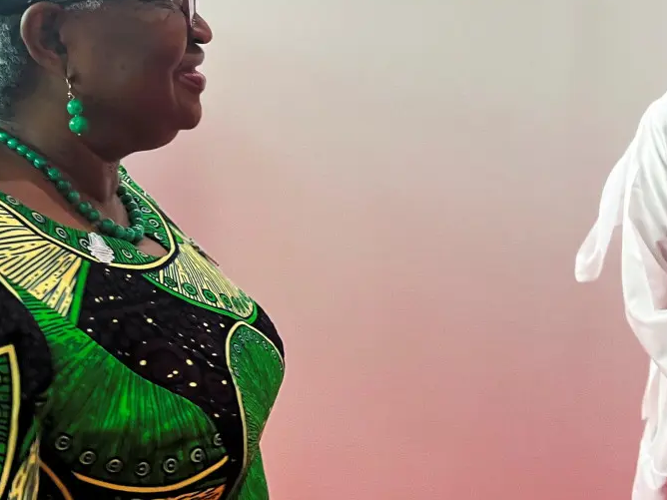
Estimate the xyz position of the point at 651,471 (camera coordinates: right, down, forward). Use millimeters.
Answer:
(654, 454, 1900)

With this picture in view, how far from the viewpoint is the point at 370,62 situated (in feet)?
8.80

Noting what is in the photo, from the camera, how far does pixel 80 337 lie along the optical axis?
912 millimetres

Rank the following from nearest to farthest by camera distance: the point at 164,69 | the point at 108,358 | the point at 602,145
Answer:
the point at 108,358, the point at 164,69, the point at 602,145

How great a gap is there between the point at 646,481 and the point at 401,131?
123 cm

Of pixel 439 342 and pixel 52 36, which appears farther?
pixel 439 342

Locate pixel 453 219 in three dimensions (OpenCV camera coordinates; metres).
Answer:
(0.36, -0.09, 2.72)

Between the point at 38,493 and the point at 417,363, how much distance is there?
6.45 ft

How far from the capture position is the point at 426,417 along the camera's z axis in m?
2.81

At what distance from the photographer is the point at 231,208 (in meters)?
2.78

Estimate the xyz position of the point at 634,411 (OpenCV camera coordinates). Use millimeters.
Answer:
(894, 479, 2734)

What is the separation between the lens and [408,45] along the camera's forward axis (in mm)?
2665

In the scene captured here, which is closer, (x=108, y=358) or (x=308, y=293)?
(x=108, y=358)

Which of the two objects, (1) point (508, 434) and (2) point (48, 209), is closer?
(2) point (48, 209)

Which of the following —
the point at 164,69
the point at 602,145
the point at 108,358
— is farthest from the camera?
the point at 602,145

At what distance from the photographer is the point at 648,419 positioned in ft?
6.51

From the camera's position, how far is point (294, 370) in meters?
2.83

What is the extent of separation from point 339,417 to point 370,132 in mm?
873

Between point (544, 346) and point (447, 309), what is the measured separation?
0.31 metres

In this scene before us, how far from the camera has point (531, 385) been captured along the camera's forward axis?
109 inches

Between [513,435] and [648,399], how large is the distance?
847mm

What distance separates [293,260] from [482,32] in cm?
88

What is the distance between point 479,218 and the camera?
271 centimetres
